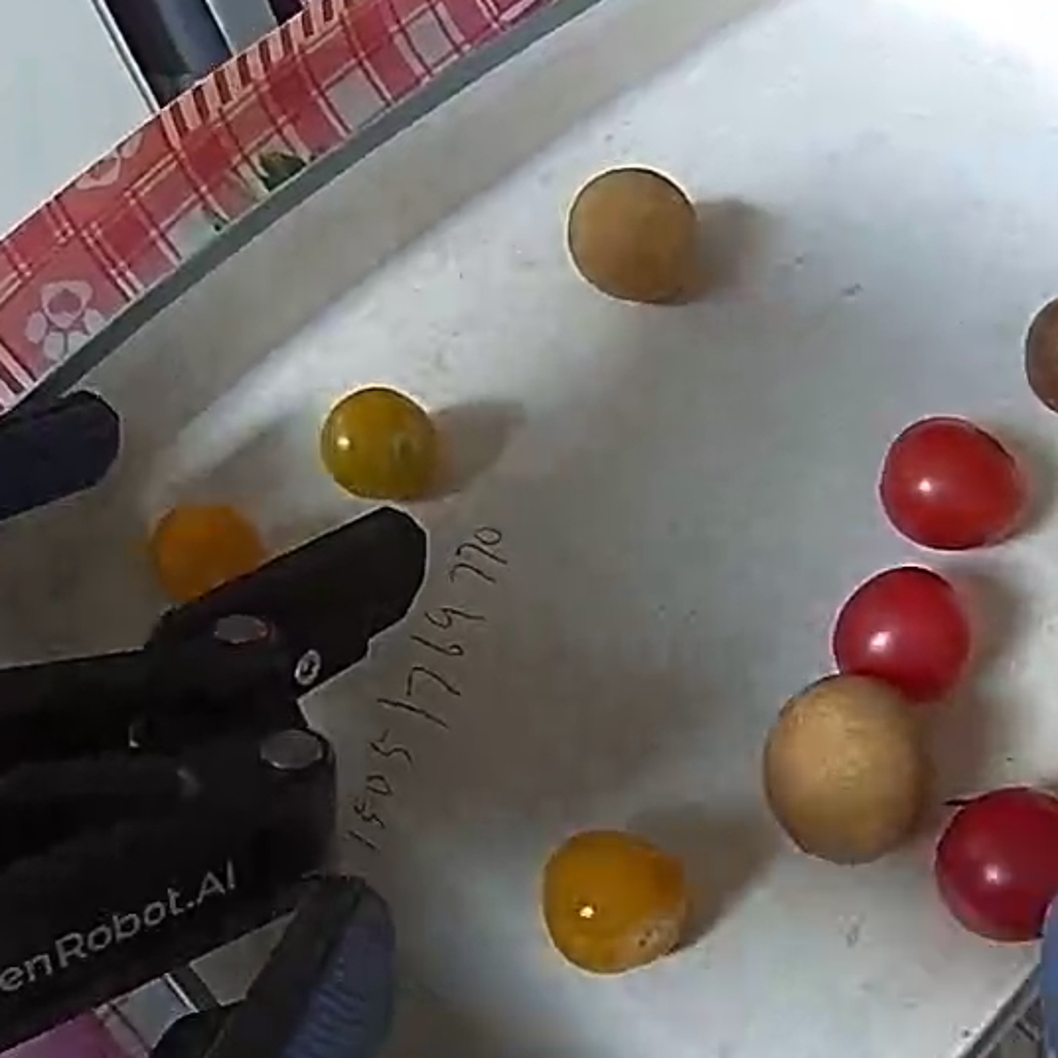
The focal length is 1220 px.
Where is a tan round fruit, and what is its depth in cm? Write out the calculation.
Pixel: (847, 778)
Opposite edges: (844, 676), (844, 863)
Apparent size = 863 − 676 = 187 px
Physical size ≈ 2.6 cm
Distance = focal length × physical size / apparent size = 1220 × 2.6 / 187 = 17.0 cm
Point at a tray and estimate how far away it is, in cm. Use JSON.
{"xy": [936, 111], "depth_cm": 27.2}
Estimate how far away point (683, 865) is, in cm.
18.3
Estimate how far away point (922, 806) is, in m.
0.169
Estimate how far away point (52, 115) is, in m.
1.073
